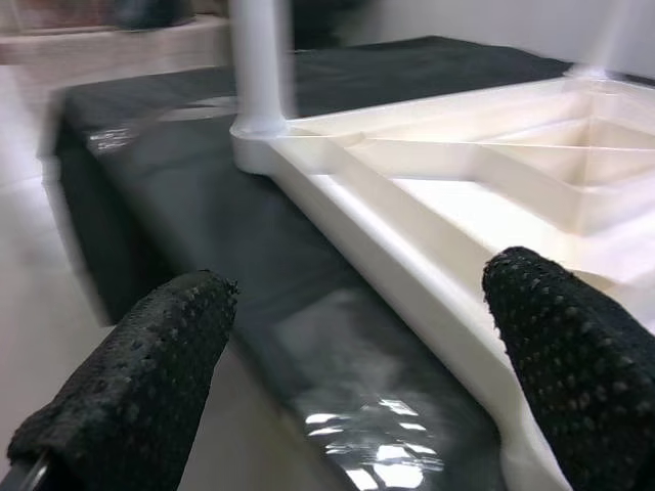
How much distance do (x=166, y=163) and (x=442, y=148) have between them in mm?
228

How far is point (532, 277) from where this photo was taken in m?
0.08

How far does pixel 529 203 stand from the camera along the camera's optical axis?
0.929ft

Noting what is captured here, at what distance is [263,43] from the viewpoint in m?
0.29

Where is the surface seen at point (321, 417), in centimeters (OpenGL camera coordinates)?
(-0.5, -7.4, -17.6)

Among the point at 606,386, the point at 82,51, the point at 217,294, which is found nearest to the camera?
the point at 606,386

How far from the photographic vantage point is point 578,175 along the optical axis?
30.6 cm

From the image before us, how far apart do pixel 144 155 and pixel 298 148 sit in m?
0.15

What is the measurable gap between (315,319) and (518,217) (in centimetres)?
15.2

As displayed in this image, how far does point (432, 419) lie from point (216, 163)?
0.888 ft

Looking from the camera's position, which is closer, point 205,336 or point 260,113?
point 205,336

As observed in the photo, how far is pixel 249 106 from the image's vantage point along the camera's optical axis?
1.019 ft

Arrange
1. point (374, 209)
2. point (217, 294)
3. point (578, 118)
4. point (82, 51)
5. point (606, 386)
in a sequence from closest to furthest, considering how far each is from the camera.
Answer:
1. point (606, 386)
2. point (217, 294)
3. point (374, 209)
4. point (578, 118)
5. point (82, 51)

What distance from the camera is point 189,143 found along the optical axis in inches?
15.14

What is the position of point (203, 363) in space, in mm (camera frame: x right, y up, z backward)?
(-25, -23, -81)

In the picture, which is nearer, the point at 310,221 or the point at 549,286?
the point at 549,286

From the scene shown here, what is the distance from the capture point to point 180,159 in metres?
0.36

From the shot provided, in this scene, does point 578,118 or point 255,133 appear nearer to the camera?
point 255,133

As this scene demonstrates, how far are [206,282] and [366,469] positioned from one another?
0.11 meters

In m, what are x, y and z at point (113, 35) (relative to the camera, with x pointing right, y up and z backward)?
(-0.508, 0.478, -0.951)

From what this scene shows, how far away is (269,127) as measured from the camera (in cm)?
31.6

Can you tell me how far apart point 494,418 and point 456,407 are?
0.61 inches

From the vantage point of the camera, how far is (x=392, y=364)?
0.646 ft
